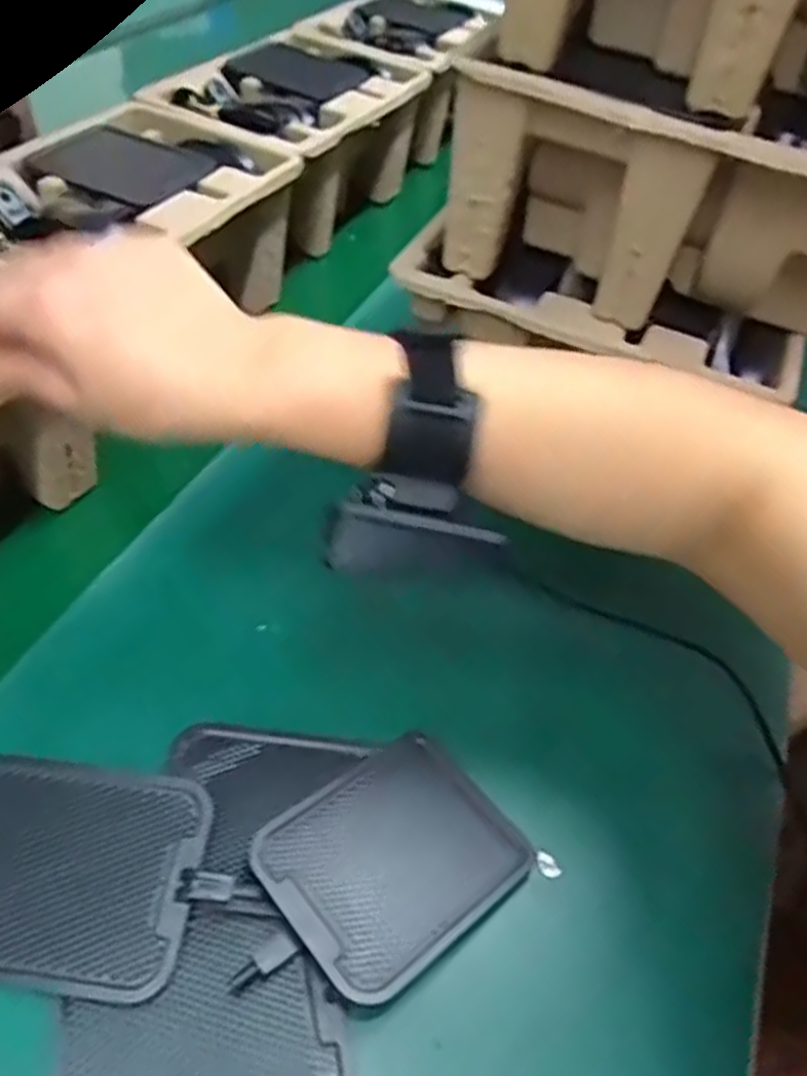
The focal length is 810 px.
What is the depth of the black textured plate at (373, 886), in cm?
33.4
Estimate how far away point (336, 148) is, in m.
0.637
